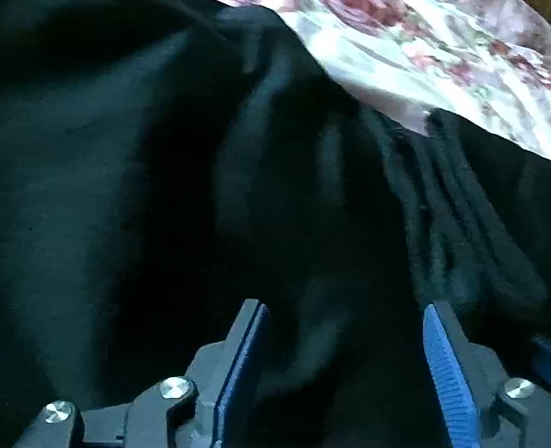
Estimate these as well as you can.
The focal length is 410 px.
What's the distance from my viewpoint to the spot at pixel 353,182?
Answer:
approximately 19.6 cm
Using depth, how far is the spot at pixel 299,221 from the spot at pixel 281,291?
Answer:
approximately 3.2 cm
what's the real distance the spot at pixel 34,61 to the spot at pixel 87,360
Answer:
approximately 11.3 cm
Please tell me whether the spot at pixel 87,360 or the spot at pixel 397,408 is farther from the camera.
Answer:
the spot at pixel 397,408
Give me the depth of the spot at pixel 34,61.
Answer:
approximately 13.5 cm
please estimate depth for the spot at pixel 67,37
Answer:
approximately 14.3 cm
